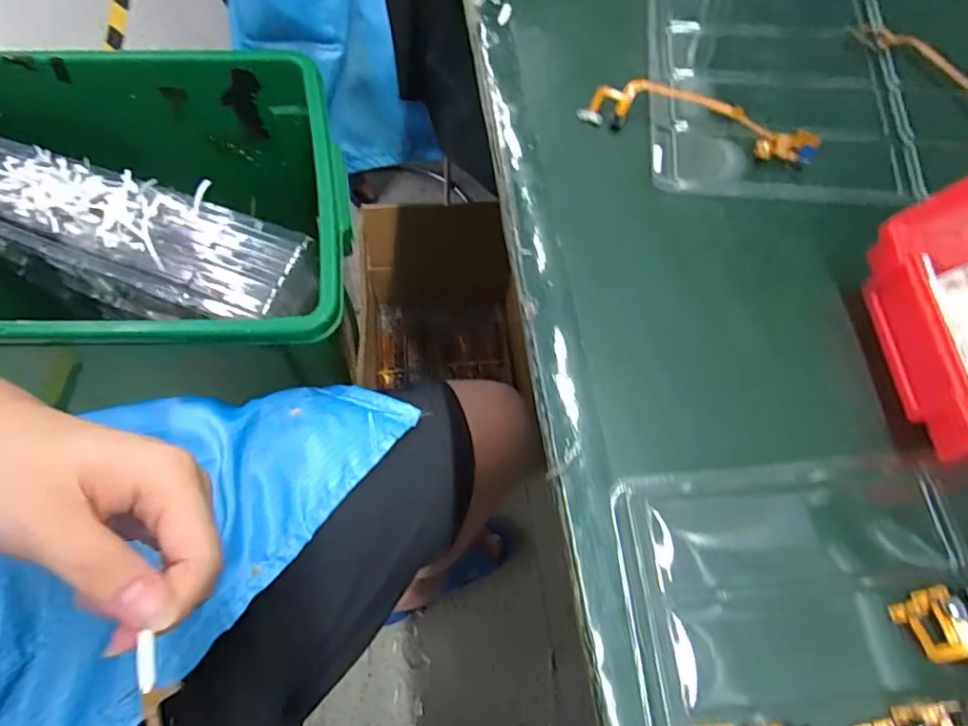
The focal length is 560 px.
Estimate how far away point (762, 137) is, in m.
0.310
